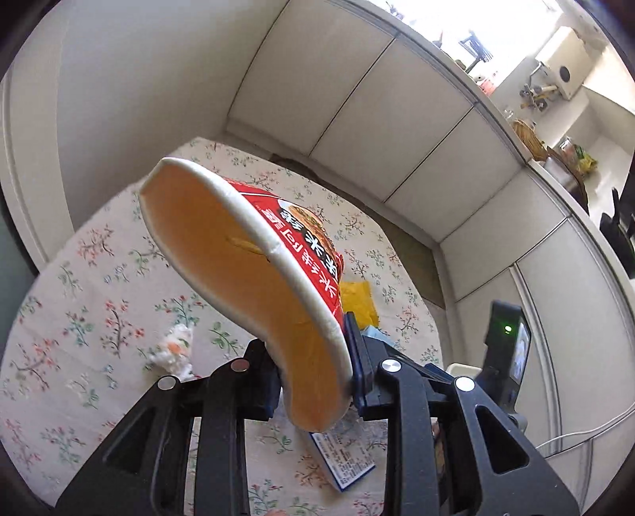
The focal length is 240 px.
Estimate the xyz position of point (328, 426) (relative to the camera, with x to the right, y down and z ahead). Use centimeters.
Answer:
(0.5, 6.7, 8.2)

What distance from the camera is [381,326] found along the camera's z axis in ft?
1.206

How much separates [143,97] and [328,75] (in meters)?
0.644

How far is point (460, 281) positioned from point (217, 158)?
103.7 centimetres

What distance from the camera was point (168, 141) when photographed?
52.9 cm

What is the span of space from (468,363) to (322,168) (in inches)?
39.23

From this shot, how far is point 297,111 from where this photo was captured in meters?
0.821

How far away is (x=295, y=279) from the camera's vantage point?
6.6cm

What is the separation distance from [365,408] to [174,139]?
76.4 cm

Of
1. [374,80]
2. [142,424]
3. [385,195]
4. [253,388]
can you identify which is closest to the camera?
[142,424]

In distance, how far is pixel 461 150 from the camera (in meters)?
0.818

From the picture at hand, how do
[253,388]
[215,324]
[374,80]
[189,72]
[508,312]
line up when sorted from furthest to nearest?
[374,80], [189,72], [215,324], [508,312], [253,388]

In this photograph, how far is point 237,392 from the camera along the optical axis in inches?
2.55

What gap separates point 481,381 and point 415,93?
3.049 feet

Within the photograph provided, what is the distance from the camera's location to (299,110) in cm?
81.6

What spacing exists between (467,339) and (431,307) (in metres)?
0.224

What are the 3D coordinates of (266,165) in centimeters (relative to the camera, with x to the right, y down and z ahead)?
(-9.7, -17.9, 43.4)

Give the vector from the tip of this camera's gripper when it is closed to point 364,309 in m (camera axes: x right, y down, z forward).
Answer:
(0.070, 0.037, 0.217)

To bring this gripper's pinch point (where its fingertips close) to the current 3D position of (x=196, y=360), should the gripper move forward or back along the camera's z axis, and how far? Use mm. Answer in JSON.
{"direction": "forward", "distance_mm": 78}

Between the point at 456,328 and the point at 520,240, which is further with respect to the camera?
the point at 456,328

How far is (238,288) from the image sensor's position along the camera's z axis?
3.34 inches

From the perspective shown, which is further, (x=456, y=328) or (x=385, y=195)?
(x=385, y=195)

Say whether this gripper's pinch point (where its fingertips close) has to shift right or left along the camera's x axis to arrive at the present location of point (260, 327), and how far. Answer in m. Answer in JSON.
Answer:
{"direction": "left", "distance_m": 0.019}

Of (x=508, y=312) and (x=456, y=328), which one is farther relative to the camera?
(x=456, y=328)

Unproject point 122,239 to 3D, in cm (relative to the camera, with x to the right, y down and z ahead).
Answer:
(-23.3, -2.4, 22.4)

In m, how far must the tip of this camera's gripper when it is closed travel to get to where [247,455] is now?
0.174

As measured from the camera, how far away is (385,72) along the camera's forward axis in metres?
0.659
